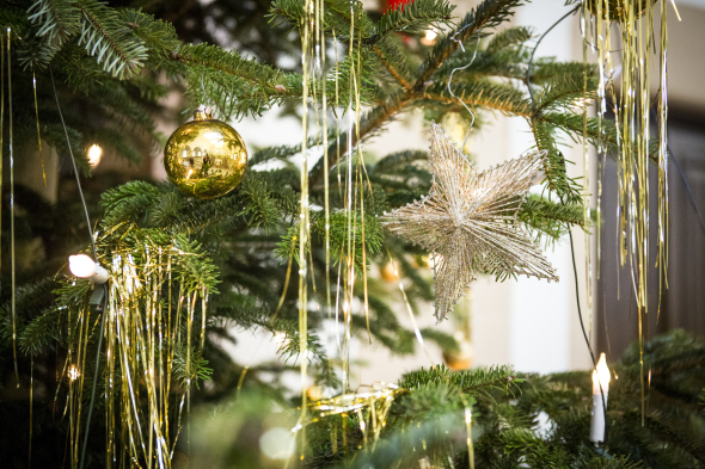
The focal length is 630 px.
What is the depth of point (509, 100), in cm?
51.7
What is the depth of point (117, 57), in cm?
43.3
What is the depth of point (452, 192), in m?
0.488
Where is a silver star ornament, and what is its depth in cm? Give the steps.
Position in the image: (471, 221)
Edge pixels: (435, 123), (452, 309)
Size in the image = √((452 - 435)² + (309 - 123)²) = 187 px
True size ≈ 14.5 cm
Distance = focal length · true size / size in the image = 630 · 14.5 / 187 = 48.9 cm
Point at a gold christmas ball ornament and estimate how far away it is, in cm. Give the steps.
Position in the image: (206, 156)
Edge pixels: (198, 106), (213, 197)
Size in the image = √((213 - 198)² + (197 - 106)²) = 92 px
True size ≈ 7.0 cm
Distance = focal length · true size / size in the image = 630 · 7.0 / 92 = 47.9 cm
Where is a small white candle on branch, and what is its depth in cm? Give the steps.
Position in the image: (599, 400)
Edge pixels: (595, 444), (602, 353)
Size in the image = √((602 - 595)² + (444 - 353)²) = 91 px
True size ≈ 7.4 cm
Distance = focal length · true size / size in the image = 630 · 7.4 / 91 = 51.2 cm
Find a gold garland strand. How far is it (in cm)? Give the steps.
Position in the image: (11, 189)
Edge pixels: (7, 28), (18, 386)
Size in the image = √((18 - 7)² + (386 - 28)²) = 358 px
True size ≈ 26.0 cm
Distance = focal length · true size / size in the image = 630 · 26.0 / 358 = 45.8 cm
